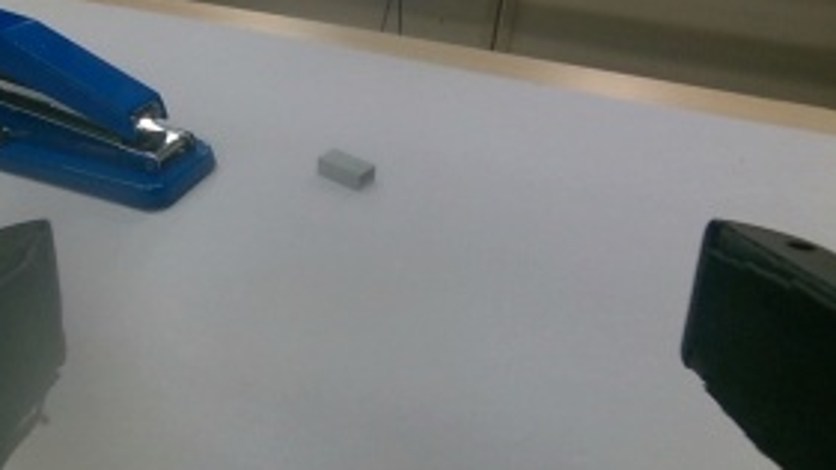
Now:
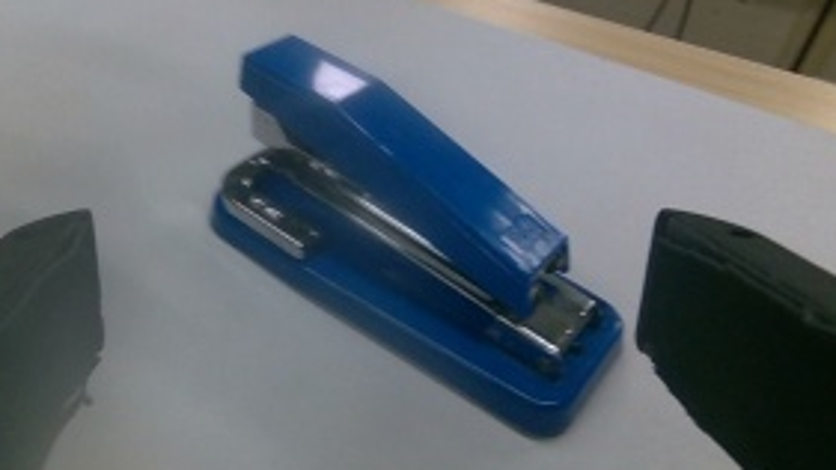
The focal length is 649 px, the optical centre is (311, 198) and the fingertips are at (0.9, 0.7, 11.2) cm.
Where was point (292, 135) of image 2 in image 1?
out of view
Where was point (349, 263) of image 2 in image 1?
[33, 143]
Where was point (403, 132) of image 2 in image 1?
[50, 46]
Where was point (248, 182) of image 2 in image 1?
out of view
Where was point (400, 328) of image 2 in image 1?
[66, 171]
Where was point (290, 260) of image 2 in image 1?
out of view
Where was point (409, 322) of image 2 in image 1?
[72, 166]
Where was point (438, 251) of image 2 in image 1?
[82, 115]
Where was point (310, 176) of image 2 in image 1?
[0, 94]
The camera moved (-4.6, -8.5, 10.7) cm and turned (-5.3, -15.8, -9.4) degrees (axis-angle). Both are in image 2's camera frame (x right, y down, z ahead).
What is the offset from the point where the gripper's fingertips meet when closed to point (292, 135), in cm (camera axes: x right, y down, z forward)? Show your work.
In image 1: out of view, so can't triangulate
Depth ≈ 20.4 cm
Right of the camera = (x − centre x) × depth ÷ focal length = (292 − 311) × 20.4 ÷ 649 = -0.6 cm
Down from the camera = (y − centre y) × depth ÷ focal length = (135 − 198) × 20.4 ÷ 649 = -2.0 cm
From the fingertips = (right, down, depth) − fingertips = (-0.6, -2.0, 20.4) − (0.9, 0.7, 11.2) = (-1.5, -2.7, 9.2) cm
Between the fingers? no
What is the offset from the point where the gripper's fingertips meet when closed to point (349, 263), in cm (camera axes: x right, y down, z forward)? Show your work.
In image 1: (33, 143)
Lens distortion: small
With the camera's turn undone = (33, 143) rotated by (5.3, 15.8, 9.4) degrees = (240, 60)
Parallax in y = 60 − 263 = -203 px
Pixels from centre = 60 − 198 = -138 px
Depth = (focal length × move down − pixels from centre × move ahead) ÷ parallax = (649 × (-8.5) − (-138) × 10.7) ÷ (-203) = (-5516.5 − (-1476.6)) ÷ (-203) = -4039.9 ÷ (-203) = 19.9 cm
Right of the camera = (x − centre x) × depth ÷ focal length = (349 − 311) × 19.9 ÷ 649 = 1.2 cm
Down from the camera = (y − centre y) × depth ÷ focal length = (263 − 198) × 19.9 ÷ 649 = 2.0 cm
From the fingertips = (right, down, depth) − fingertips = (1.2, 2.0, 19.9) − (0.9, 0.7, 11.2) = (0.3, 1.3, 8.7) cm
Between the fingers? no
